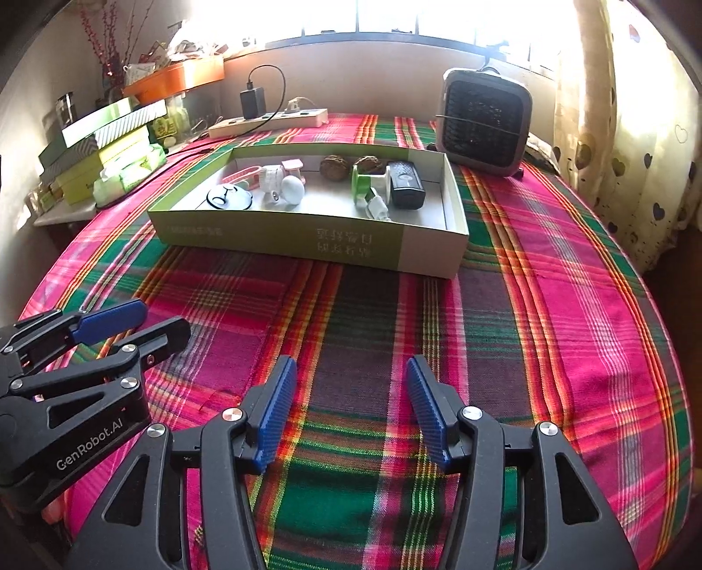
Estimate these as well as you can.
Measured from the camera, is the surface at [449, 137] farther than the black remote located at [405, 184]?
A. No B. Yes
B. Yes

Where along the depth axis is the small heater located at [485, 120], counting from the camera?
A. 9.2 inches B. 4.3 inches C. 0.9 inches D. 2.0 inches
A. 9.2 inches

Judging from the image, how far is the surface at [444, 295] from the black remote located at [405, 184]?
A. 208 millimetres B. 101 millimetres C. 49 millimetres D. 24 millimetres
B. 101 millimetres

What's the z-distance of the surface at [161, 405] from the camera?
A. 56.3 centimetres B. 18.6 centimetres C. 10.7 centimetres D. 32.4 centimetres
C. 10.7 centimetres

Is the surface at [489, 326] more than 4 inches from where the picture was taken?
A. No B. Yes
B. Yes

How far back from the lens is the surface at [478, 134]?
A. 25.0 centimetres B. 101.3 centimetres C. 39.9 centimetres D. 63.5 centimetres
A. 25.0 centimetres

